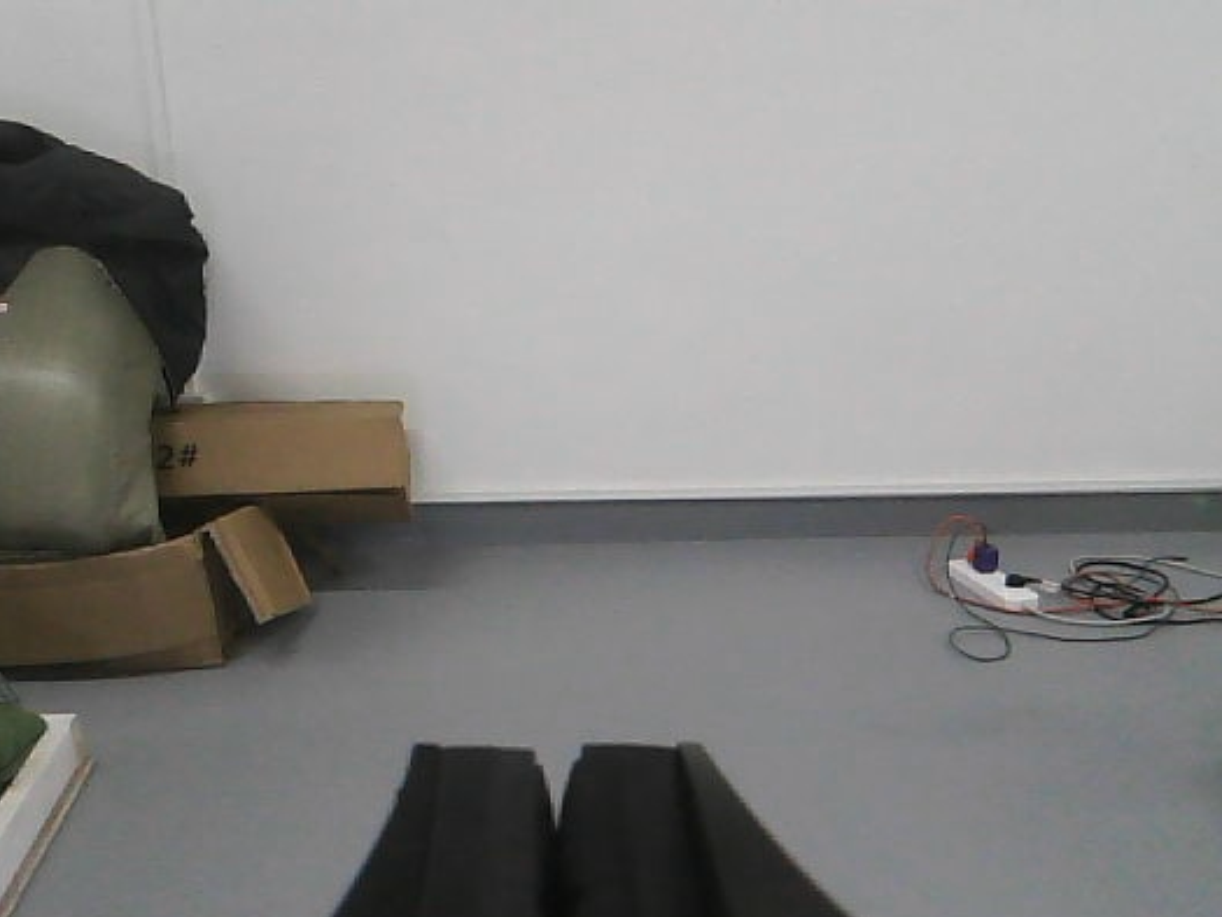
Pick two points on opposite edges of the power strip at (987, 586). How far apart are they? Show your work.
Real size: about 17.7 cm
Opposite edges: (949, 575), (1038, 601)
Size in the image = sqrt((1038 - 949)^2 + (601 - 575)^2) = 93 px
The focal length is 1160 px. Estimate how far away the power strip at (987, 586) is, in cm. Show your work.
Distance from the camera = focal length * real size / size in the image = 1160 * 17.7 / 93 = 220.8 cm
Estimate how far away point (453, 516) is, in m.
2.581
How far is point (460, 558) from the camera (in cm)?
253.7
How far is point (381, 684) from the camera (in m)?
2.009
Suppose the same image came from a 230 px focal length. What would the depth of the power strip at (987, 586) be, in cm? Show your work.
Distance from the camera = focal length * real size / size in the image = 230 * 17.7 / 93 = 43.8 cm
